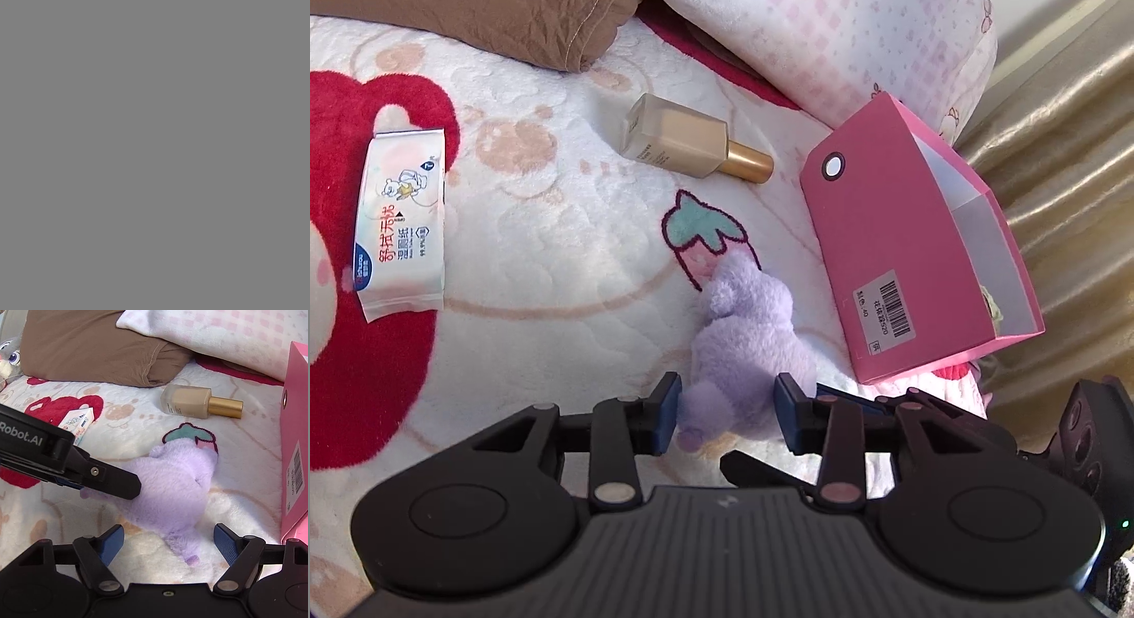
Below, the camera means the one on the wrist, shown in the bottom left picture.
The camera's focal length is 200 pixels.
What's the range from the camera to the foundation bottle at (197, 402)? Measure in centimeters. 24.4cm
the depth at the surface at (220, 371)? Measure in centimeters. 32.1cm
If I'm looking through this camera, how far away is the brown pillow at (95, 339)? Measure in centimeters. 35.1cm
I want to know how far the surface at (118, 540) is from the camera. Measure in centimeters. 11.9cm
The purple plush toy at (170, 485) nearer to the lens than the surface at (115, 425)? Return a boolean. true
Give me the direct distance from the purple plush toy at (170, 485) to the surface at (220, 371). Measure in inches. 10.9in
